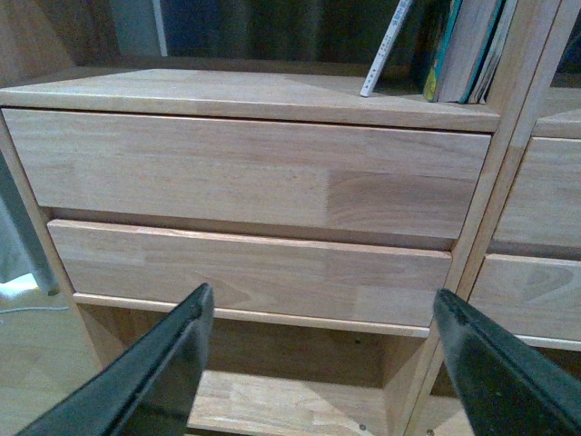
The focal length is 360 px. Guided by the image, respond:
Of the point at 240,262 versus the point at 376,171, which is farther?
the point at 240,262

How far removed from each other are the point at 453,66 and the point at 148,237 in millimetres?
425

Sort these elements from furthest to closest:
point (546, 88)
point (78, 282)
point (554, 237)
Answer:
point (78, 282) > point (554, 237) > point (546, 88)

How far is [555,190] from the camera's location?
392 millimetres

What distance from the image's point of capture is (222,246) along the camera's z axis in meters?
0.48

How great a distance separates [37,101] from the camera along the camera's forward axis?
16.33 inches

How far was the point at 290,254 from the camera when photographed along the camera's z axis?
48.0cm

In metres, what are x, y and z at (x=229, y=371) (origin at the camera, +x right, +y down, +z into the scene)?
(-0.143, 0.350, 0.849)

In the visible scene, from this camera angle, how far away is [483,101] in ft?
1.29

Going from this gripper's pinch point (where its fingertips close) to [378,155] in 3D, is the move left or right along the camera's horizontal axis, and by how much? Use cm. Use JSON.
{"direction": "right", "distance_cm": 8.7}

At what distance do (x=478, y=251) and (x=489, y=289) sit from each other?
0.07m

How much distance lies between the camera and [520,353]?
0.241 feet

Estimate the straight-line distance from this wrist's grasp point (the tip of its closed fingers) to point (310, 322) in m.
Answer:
0.46

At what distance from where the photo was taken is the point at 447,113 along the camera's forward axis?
36.5 centimetres

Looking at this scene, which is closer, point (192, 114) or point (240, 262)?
point (192, 114)

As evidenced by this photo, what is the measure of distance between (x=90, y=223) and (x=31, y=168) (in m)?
0.10

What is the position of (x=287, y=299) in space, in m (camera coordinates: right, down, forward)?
(-0.004, 0.110, 0.524)

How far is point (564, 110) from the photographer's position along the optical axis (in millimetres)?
388

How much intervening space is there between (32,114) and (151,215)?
17.7 cm

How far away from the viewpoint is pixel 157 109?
15.69 inches

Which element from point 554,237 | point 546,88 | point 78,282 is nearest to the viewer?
point 546,88

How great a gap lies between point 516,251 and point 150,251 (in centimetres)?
48.4

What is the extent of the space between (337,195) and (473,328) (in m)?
0.35

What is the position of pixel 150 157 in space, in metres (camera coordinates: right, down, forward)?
(-0.166, -0.077, 0.428)

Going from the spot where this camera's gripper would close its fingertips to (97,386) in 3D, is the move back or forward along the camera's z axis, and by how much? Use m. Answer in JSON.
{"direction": "back", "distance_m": 0.039}

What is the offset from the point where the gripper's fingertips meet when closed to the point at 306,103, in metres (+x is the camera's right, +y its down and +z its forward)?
(0.009, -0.149, 0.283)
